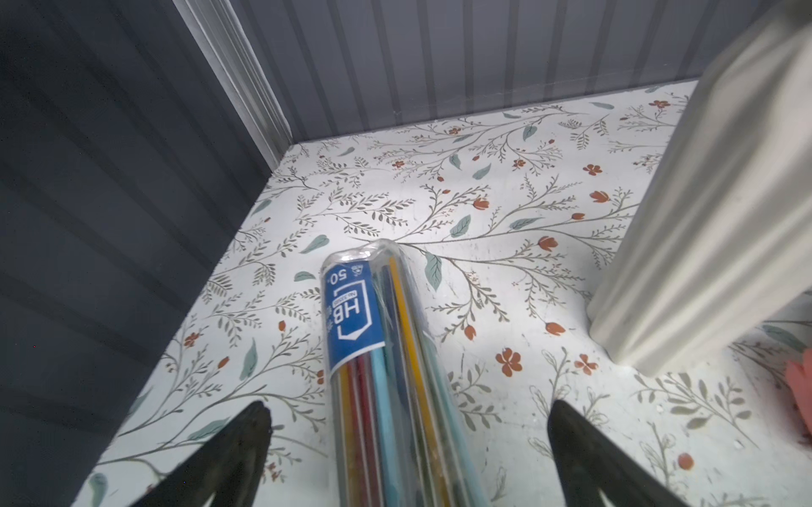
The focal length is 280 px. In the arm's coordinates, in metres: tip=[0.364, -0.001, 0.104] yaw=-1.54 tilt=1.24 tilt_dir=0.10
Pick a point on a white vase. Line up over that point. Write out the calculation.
White vase: at (711, 263)
Going straight down, the gripper lands at: (424, 444)
Offset right in the image ≈ 0.116 m
Offset up in the image ≈ 0.041 m
Image right, in the arm's axes = (cos(yaw), sin(yaw)) = (cos(-1.54), sin(-1.54)) = (0.031, -1.000)
Image up, in the arm's axes = (-sin(yaw), cos(yaw)) = (1.000, 0.031)
Move = offset right × image right + offset up × image up = 0.116 × (0.031, -1.000) + 0.041 × (1.000, 0.031) = (0.045, -0.115) m
New position = tip + move = (0.364, -0.001) + (0.045, -0.115) = (0.409, -0.116) m
Length of the move = √(0.045² + (-0.115)²) = 0.123 m
Already lined up (within 0.02 m)? 0.123 ≥ 0.02, so no
